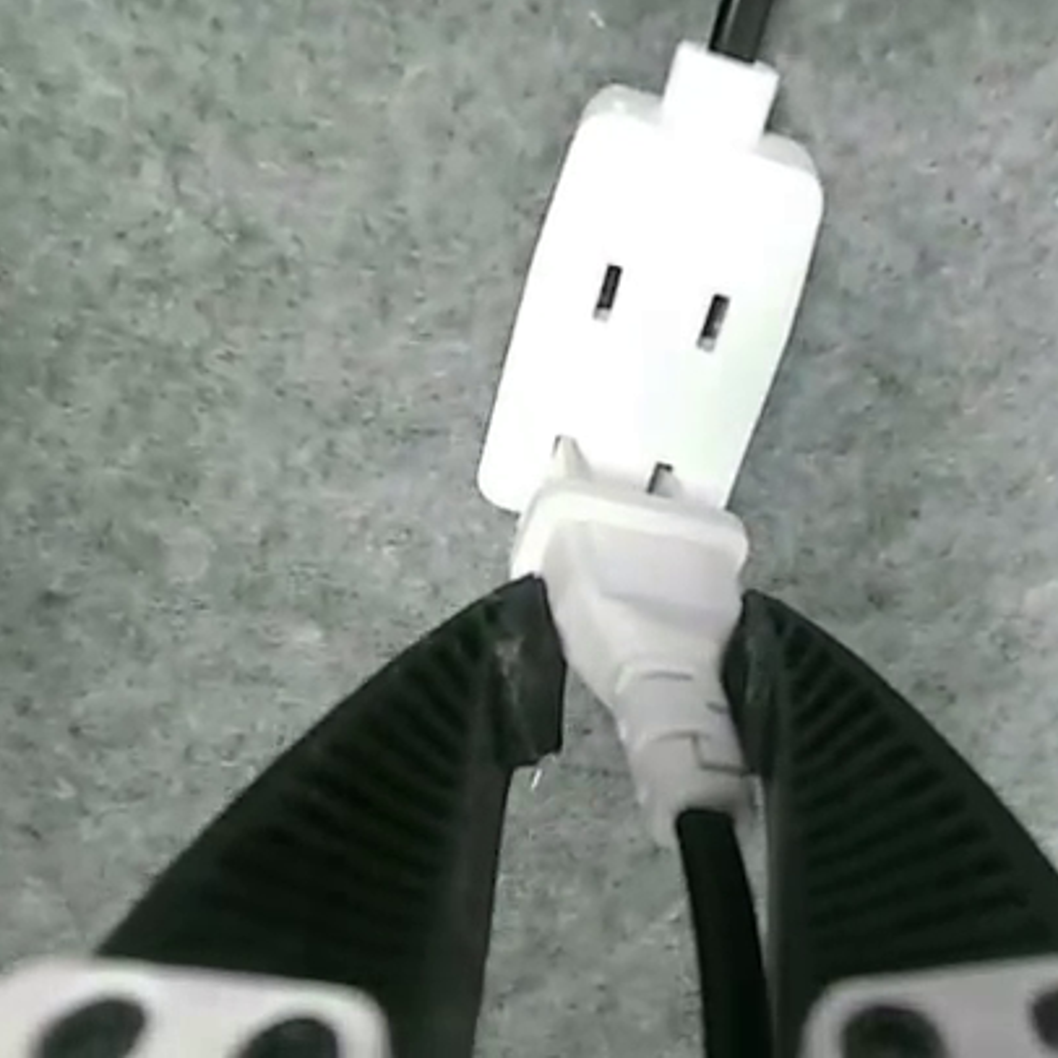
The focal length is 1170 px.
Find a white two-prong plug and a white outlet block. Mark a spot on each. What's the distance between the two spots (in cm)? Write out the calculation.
White two-prong plug: pixel (629, 577), depth ≈ 12.2 cm
White outlet block: pixel (665, 277), depth ≈ 12.7 cm
Difference across the image ≈ 3.2 cm
Depth difference = 12.7 − 12.2 = 0.5 cm
Total distance = √(difference across the image² + depth difference²) = √(3.2² + 0.5²) = 3.2 cm
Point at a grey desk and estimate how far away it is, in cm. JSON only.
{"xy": [162, 199], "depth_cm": 13.1}
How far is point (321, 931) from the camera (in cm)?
8.0
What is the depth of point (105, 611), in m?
0.15
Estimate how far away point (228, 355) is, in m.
0.14
